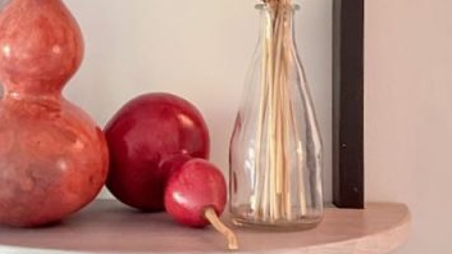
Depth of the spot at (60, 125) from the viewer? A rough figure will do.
1.3 m
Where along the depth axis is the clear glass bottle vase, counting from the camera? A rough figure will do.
1.3 m
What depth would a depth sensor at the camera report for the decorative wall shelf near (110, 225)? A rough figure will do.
1.3 m
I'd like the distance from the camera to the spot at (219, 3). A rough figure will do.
1.5 m
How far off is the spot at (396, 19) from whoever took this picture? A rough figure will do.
1.5 m
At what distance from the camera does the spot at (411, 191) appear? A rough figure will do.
1.5 m
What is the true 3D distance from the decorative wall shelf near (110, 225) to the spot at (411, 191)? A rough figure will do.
0.3 m
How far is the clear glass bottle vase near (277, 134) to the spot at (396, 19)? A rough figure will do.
0.2 m
